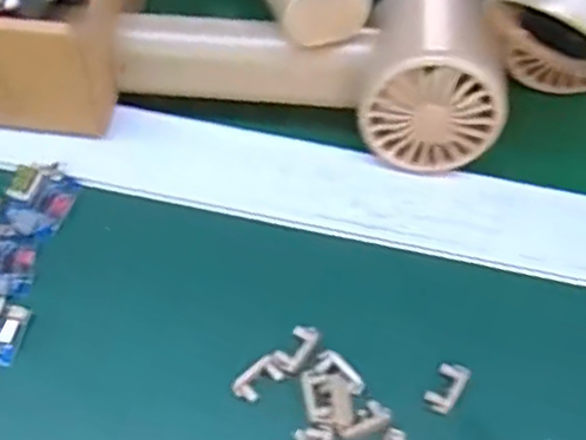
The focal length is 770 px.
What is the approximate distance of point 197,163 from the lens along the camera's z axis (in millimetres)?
330

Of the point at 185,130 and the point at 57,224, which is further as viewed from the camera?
the point at 185,130

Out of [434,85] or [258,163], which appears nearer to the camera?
[434,85]

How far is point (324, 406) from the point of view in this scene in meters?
0.266

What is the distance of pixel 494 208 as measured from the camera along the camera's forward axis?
0.325 m

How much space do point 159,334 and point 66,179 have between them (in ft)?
0.244

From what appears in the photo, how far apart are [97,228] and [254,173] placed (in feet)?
0.225

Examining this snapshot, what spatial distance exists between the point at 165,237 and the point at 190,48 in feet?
0.261

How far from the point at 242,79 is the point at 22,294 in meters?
0.126

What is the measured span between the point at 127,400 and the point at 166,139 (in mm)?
112

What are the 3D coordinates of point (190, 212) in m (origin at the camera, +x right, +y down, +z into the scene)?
(-0.043, -0.003, 0.324)

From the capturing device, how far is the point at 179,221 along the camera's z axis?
1.061 feet

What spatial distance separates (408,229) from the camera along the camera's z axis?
313 millimetres

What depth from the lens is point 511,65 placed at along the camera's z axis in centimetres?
35.8

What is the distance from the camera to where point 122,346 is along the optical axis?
31.7 centimetres

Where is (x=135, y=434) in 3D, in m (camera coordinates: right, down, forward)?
(-0.067, 0.091, 0.318)

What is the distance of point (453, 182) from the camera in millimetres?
334

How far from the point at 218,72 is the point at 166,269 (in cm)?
8.6

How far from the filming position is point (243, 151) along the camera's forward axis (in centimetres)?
33.1

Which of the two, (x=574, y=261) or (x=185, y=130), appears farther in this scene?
(x=185, y=130)

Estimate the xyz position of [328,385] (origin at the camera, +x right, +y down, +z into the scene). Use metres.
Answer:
(0.013, 0.059, 0.271)
